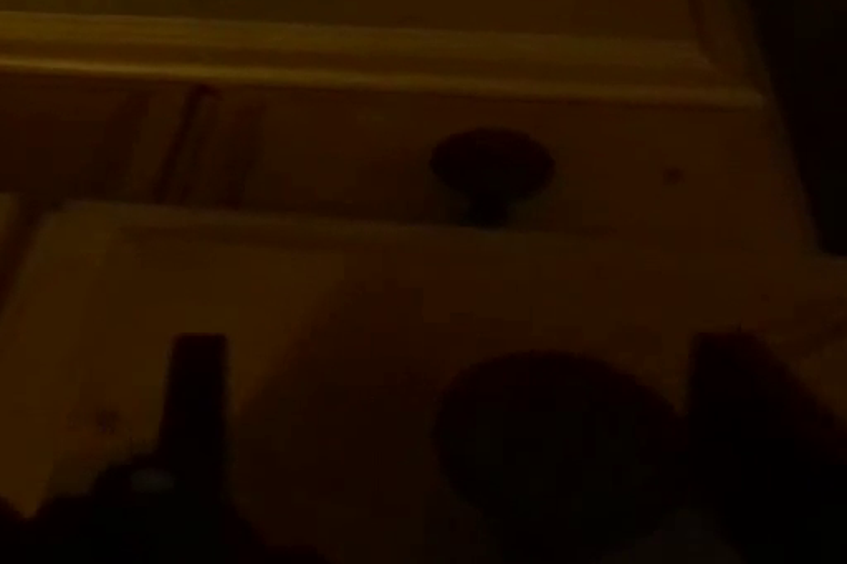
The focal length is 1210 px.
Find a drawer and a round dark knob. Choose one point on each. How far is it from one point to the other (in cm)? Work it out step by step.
Drawer: at (660, 171), depth ~ 35.0 cm
Round dark knob: at (492, 162), depth ~ 32.4 cm
Difference across the image ~ 5.4 cm
Depth difference = 35.0 - 32.4 = 2.6 cm
Total distance = sqrt(difference across the image**2 + depth difference**2) = sqrt(5.4**2 + 2.6**2) = 6.0 cm
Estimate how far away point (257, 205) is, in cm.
34.7
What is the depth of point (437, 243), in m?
0.22
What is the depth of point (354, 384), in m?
0.19
